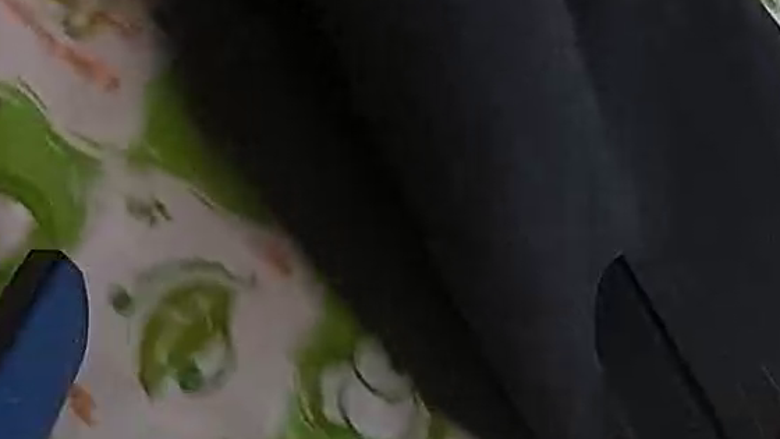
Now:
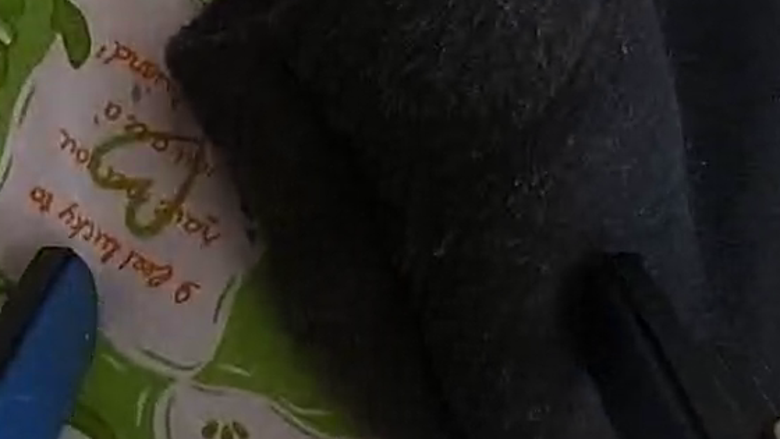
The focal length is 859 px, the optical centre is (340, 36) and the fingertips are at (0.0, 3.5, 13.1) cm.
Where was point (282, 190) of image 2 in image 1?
[192, 5]
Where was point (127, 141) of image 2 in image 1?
out of view
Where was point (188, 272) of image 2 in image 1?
[116, 68]
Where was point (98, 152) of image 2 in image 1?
out of view
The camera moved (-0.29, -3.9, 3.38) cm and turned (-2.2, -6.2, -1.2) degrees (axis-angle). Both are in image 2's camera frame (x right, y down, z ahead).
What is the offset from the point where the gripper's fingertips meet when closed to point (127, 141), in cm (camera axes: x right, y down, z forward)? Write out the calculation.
Same point in image 1: out of view, so can't triangulate
Depth by eye ≈ 13.3 cm
Right of the camera = (x − centre x) × depth / focal length = (127 − 340) × 13.3 / 859 = -3.3 cm
Down from the camera = (y − centre y) × depth / focal length = (141 − 36) × 13.3 / 859 = 1.6 cm
From the fingertips = (right, down, depth) − fingertips = (-3.3, 1.6, 13.3) − (0.0, 3.5, 13.1) = (-3.3, -1.9, 0.2) cm
Would closing now pinch that exact spot? maybe
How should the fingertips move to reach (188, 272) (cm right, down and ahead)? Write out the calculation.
Same point in image 1: (116, 68)
Lens distortion: small
Corrected for the turn = (116, 68) rotated by (2.2, 6.2, 1.2) degrees = (213, 31)
Shift in y = 31 − 272 = -241 px
Pixels from centre = 31 − 36 = -5 px
Depth = (focal length × move down − pixels from centre × move ahead) / shift = (859 × (-3.9) − (-5) × 3.38) / (-241) = (-3350.1 − (-16.9)) / (-241) = -3333.2 / (-241) = 13.8 cm
Right of the camera = (x − centre x) × depth / focal length = (188 − 340) × 13.8 / 859 = -2.4 cm
Down from the camera = (y − centre y) × depth / focal length = (272 − 36) × 13.8 / 859 = 3.8 cm
From the fingertips = (right, down, depth) − fingertips = (-2.4, 3.8, 13.8) − (0.0, 3.5, 13.1) = (-2.4, 0.3, 0.7) cm
Would closing now pinch that exact spot? maybe
